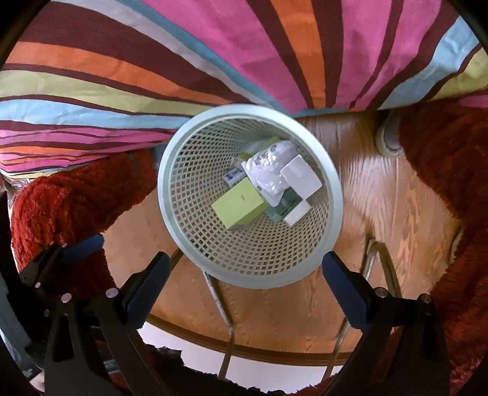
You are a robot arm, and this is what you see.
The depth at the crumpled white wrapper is 29.3cm.
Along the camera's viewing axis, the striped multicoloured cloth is 7.9cm out.
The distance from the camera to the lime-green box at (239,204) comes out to 31.7cm.
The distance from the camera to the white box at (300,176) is 20.9cm.
